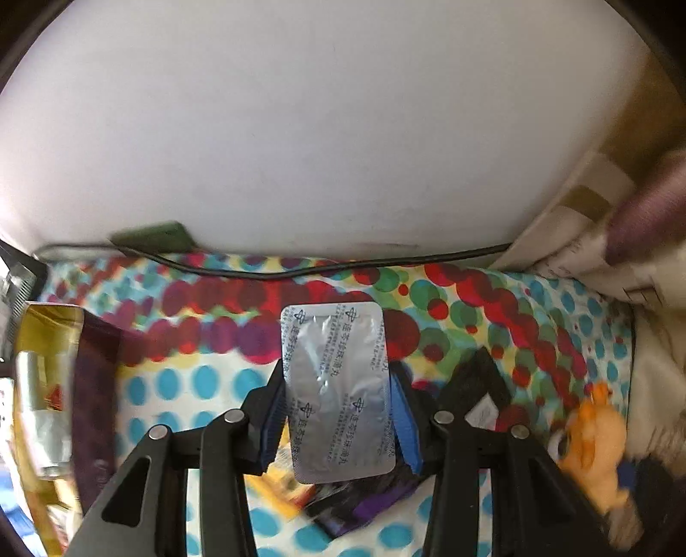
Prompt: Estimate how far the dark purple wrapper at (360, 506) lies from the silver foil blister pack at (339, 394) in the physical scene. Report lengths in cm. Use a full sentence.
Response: The direct distance between the silver foil blister pack at (339, 394) and the dark purple wrapper at (360, 506) works out to 8.3 centimetres.

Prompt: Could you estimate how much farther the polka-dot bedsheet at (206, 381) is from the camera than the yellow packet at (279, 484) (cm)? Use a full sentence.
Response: How much farther the polka-dot bedsheet at (206, 381) is than the yellow packet at (279, 484) from the camera: 2.5 centimetres.

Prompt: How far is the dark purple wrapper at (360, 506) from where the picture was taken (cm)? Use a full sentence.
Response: Measured from the camera, the dark purple wrapper at (360, 506) is 11.3 centimetres away.

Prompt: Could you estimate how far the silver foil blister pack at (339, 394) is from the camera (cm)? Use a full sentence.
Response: The distance between the camera and the silver foil blister pack at (339, 394) comes out to 9.7 centimetres.

